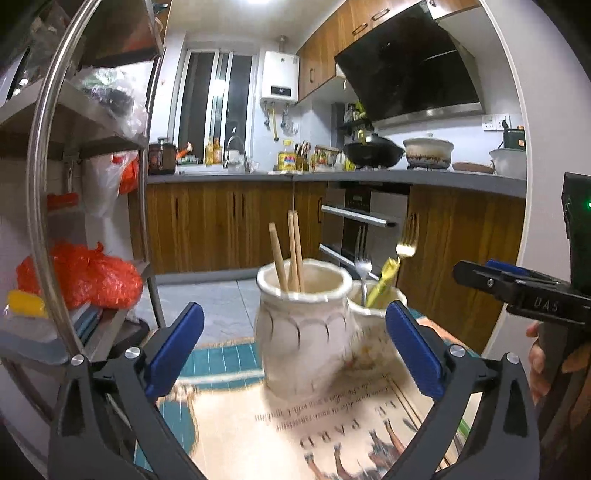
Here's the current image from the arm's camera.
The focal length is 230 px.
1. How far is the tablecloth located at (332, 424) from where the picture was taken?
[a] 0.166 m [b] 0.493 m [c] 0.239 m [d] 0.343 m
[a]
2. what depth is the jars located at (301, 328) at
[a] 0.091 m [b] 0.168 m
[b]
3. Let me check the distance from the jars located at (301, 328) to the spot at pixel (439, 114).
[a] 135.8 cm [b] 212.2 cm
[a]
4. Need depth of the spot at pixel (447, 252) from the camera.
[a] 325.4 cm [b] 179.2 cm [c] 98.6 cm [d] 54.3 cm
[d]
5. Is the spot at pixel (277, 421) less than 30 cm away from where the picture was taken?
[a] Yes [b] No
[a]
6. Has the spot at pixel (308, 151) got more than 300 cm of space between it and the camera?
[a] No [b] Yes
[a]
